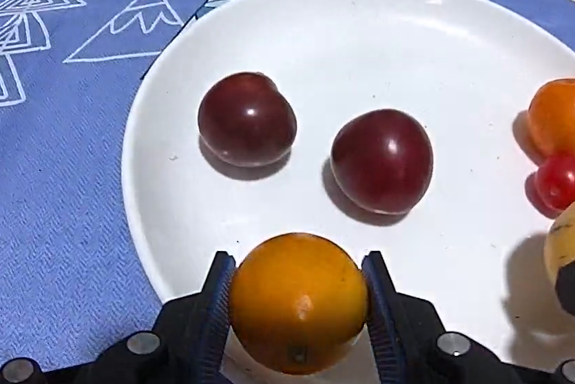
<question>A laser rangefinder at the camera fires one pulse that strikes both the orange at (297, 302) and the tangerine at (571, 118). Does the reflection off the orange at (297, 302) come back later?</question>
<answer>no</answer>
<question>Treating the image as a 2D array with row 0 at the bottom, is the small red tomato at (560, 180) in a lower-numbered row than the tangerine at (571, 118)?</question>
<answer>yes</answer>
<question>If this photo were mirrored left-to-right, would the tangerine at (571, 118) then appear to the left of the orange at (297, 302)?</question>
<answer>yes</answer>
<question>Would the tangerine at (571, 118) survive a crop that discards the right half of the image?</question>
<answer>no</answer>
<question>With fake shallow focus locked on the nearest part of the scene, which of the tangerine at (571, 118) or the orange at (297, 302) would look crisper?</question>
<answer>the orange</answer>
